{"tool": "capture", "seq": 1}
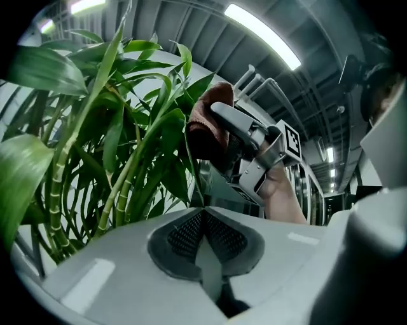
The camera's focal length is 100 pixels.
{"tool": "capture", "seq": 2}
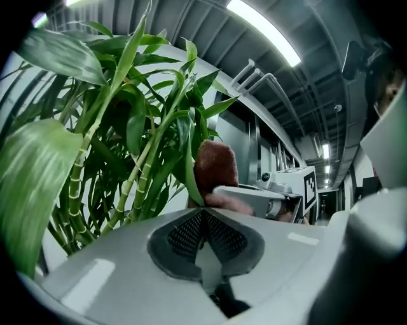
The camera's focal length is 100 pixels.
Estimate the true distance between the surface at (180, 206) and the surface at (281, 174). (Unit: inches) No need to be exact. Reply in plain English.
approx 23 in
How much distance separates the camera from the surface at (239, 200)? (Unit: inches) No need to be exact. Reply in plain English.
The surface at (239, 200) sits about 4 in away.
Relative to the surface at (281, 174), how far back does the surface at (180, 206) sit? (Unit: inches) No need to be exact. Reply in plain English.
About 17 in.
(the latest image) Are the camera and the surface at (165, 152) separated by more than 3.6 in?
Yes.
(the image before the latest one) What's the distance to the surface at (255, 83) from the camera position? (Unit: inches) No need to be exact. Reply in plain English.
Its depth is about 41 in.
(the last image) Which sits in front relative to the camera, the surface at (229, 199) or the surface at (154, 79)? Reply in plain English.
The surface at (229, 199) is nearer.
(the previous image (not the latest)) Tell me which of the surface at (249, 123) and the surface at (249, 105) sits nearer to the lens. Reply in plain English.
The surface at (249, 123) is the nearer one.
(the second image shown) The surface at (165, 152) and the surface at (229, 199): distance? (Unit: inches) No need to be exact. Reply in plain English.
I get 6 in.
